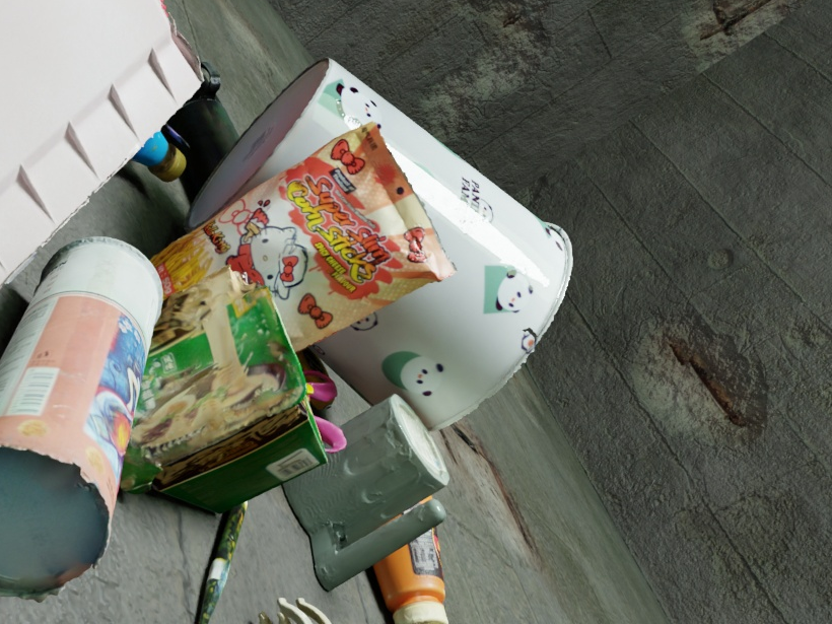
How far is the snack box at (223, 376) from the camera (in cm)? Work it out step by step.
Edges: (223, 268), (223, 513)
Physical size ≈ 14.8 cm
Apparent size = 513 − 268 = 245 px
Focal length ≈ 930 px
Depth = focal length × physical size ÷ apparent size = 930 × 14.8 ÷ 245 = 56.2 cm
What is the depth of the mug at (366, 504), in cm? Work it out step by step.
Edges: (301, 525), (436, 445)
Physical size ≈ 11.7 cm
Apparent size = √((436 − 301)² + (525 − 445)²) = 157 px
Depth = focal length × physical size ÷ apparent size = 930 × 11.7 ÷ 157 = 69.3 cm
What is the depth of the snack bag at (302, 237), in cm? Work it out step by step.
Edges: (167, 297), (405, 176)
Physical size ≈ 18.5 cm
Apparent size = √((405 − 167)² + (297 − 176)²) = 267 px
Depth = focal length × physical size ÷ apparent size = 930 × 18.5 ÷ 267 = 64.4 cm
